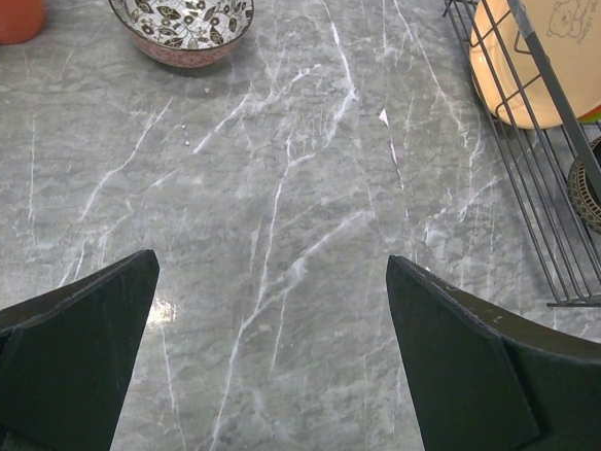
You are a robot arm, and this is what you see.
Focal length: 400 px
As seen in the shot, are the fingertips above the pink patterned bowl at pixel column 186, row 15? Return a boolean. False.
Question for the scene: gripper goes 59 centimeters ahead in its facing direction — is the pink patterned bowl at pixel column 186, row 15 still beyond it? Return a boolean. False
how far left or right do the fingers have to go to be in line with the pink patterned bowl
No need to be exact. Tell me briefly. Maybe 9 centimeters to the left.
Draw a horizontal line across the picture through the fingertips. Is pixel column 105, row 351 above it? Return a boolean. False.
